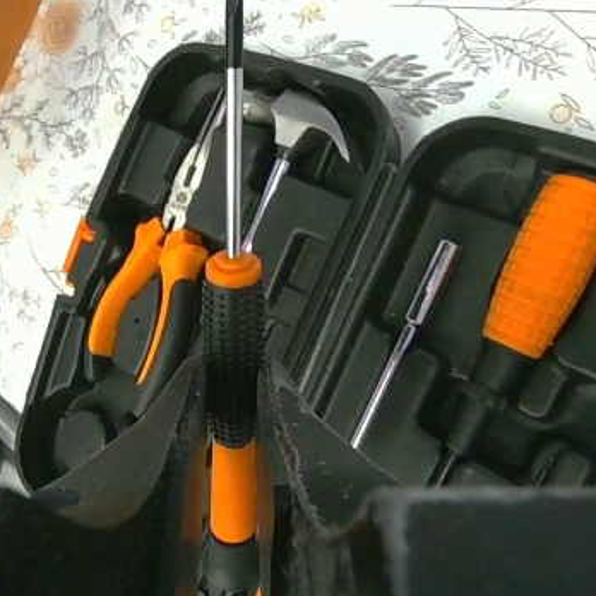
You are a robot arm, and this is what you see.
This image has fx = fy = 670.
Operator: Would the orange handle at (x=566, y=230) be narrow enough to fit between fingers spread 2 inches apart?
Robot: Yes.
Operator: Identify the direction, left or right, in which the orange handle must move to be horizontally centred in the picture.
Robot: Left.
